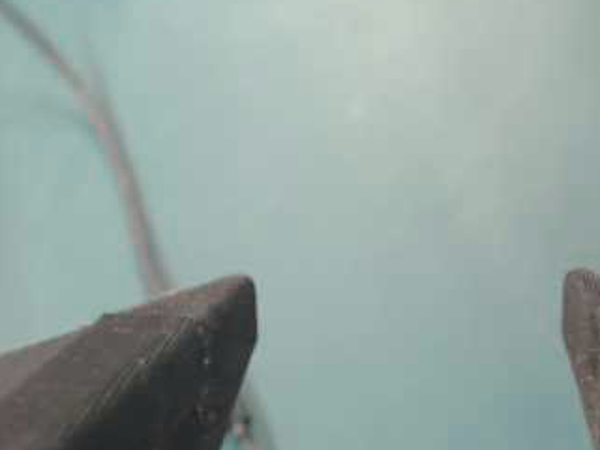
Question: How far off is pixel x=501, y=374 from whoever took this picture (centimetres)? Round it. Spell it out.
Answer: Forty-six centimetres.

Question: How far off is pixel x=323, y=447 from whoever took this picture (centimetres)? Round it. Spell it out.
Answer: Forty-five centimetres.

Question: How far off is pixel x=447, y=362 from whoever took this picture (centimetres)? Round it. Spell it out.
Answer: Forty-seven centimetres.

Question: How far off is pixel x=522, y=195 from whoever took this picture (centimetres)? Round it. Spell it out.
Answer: Fifty-two centimetres.

